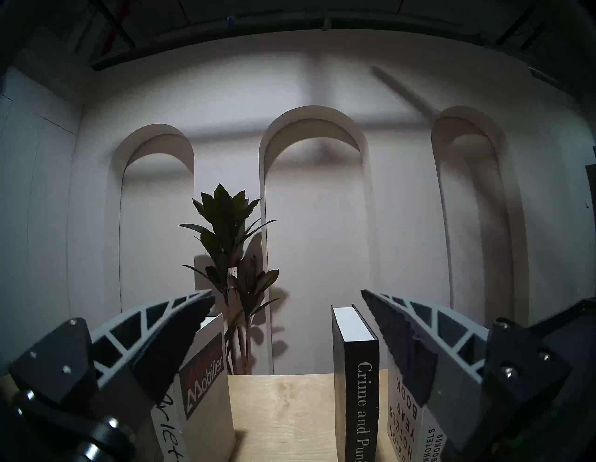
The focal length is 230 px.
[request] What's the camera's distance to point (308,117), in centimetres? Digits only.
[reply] 178.5
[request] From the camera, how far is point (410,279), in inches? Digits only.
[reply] 58.4
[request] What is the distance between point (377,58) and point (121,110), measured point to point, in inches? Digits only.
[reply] 87.5
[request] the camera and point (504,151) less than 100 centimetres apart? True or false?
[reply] False.
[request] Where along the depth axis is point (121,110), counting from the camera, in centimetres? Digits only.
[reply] 171.9
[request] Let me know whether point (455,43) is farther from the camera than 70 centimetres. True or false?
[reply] True.
